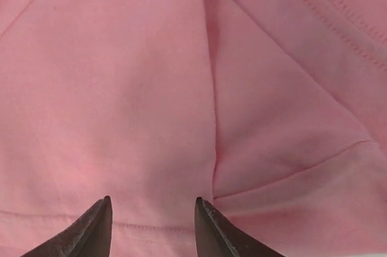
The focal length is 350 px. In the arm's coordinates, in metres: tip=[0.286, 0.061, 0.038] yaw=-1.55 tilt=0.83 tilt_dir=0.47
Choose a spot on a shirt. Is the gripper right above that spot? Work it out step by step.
Shirt: pixel (95, 79)
Going straight down, the gripper lands at: (171, 198)
Error right in the picture ~ -0.043 m
Error up in the picture ~ 0.058 m
Picture right, in the arm's axes = (cos(yaw), sin(yaw)) = (cos(-1.55), sin(-1.55)) = (0.021, -1.000)
Picture up, in the arm's axes = (-sin(yaw), cos(yaw)) = (1.000, 0.021)
Move = error right * picture right + error up * picture up = -0.043 * (0.021, -1.000) + 0.058 * (1.000, 0.021) = (0.057, 0.044) m
New position = tip + move = (0.286, 0.061) + (0.057, 0.044) = (0.343, 0.105) m
Distance to move = sqrt(0.057**2 + 0.044**2) = 0.072 m
Lined up (within 0.02 m)? 0.072 >= 0.02, so no
